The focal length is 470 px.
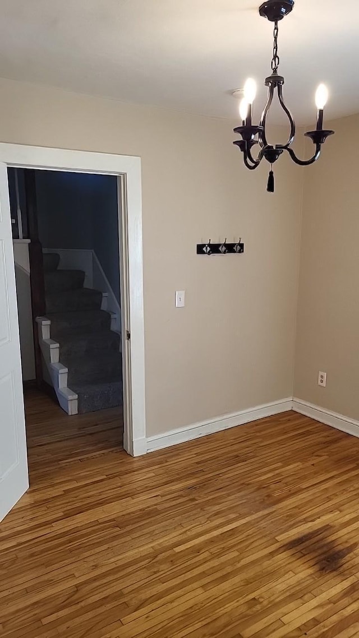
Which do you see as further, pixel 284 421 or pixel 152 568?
pixel 284 421

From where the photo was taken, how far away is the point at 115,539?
8.08ft

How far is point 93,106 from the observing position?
9.36 ft

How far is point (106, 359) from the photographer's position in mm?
4688

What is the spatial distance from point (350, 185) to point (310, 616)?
9.31 ft

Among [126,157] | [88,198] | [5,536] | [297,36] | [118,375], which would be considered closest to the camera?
[297,36]

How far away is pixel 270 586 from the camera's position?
6.97ft

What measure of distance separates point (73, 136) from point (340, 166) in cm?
202

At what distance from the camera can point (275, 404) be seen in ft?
13.6

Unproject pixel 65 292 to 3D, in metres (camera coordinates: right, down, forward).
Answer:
(-1.30, -0.30, 5.29)

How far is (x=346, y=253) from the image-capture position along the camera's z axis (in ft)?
11.8

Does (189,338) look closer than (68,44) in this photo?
No

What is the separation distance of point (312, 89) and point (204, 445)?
2518mm

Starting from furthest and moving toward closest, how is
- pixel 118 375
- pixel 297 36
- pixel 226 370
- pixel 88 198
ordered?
1. pixel 88 198
2. pixel 118 375
3. pixel 226 370
4. pixel 297 36

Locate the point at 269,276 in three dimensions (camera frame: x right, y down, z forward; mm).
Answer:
(750, -353, 3877)

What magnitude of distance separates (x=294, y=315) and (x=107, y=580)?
8.76 ft

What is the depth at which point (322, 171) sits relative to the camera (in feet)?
12.2

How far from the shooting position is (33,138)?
8.76ft

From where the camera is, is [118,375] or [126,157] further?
[118,375]

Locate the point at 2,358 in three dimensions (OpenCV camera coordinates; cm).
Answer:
(-98, 22, 258)

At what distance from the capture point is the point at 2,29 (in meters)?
1.90

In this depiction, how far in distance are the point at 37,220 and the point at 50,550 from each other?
376 centimetres

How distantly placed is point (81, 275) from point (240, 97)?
128 inches
